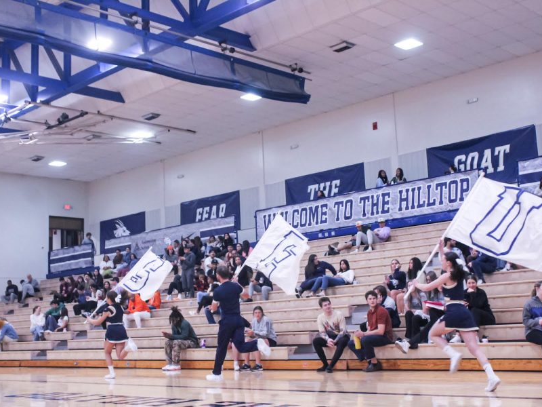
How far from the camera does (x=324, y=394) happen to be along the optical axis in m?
8.23

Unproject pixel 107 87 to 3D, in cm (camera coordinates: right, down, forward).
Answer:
(-462, -326, 1980)

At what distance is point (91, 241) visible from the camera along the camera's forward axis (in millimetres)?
27611

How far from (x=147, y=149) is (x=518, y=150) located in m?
13.4

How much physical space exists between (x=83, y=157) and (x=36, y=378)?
13.3 meters

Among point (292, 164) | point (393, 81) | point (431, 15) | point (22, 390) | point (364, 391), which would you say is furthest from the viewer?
point (292, 164)

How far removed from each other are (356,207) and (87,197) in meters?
16.1

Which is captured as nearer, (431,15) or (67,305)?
(431,15)

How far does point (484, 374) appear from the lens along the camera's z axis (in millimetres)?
9740

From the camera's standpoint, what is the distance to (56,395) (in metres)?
9.92

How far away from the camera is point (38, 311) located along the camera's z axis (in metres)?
21.2

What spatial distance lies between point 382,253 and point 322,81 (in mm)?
5246

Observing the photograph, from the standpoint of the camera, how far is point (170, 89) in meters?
18.9

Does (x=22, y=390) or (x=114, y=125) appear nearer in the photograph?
(x=22, y=390)

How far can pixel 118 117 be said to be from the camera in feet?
69.8

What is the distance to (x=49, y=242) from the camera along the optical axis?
97.9 feet

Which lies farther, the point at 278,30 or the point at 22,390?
the point at 278,30

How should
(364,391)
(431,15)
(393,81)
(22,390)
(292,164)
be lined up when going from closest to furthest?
(364,391) < (22,390) < (431,15) < (393,81) < (292,164)

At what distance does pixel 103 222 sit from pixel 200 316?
581 inches

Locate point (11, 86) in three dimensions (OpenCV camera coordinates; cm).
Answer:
(-778, -350, 2100)

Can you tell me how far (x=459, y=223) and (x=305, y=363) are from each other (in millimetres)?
4730

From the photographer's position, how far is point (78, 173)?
29.2 m

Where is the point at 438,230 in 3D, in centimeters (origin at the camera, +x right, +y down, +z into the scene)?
(410, 67, 1715)
